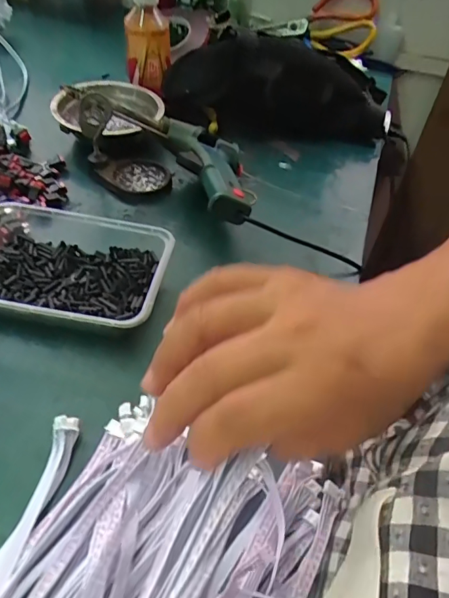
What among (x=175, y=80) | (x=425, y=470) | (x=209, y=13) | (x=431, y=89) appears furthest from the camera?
(x=209, y=13)

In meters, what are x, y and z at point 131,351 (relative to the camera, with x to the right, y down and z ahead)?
(-0.075, 0.042, 0.360)

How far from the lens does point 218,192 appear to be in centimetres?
40.5

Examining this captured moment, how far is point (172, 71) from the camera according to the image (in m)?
0.534

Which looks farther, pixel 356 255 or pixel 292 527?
pixel 356 255

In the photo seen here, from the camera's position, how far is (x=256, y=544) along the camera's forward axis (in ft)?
0.843

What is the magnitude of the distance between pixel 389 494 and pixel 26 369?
10.54 inches

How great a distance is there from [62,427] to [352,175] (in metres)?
0.414

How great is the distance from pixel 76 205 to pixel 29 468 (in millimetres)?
268

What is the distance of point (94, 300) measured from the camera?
0.367 metres

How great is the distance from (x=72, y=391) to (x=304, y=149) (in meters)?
0.391

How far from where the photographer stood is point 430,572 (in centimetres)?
14.0

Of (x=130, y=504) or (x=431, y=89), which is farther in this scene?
(x=431, y=89)

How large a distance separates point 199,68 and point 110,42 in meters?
0.358

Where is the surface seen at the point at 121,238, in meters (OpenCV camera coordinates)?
(-0.091, -0.054, 0.397)

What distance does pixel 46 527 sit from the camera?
10.24 inches

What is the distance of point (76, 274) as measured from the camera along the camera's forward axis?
0.394m

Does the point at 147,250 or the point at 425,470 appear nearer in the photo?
the point at 425,470

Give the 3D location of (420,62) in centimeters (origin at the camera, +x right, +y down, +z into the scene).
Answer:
(26.4, -31.8, 60.4)

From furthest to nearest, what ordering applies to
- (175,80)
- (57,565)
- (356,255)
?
(175,80)
(356,255)
(57,565)

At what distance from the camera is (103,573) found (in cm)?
23.3

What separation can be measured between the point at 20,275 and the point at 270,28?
1.631 feet

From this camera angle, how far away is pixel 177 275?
1.345ft
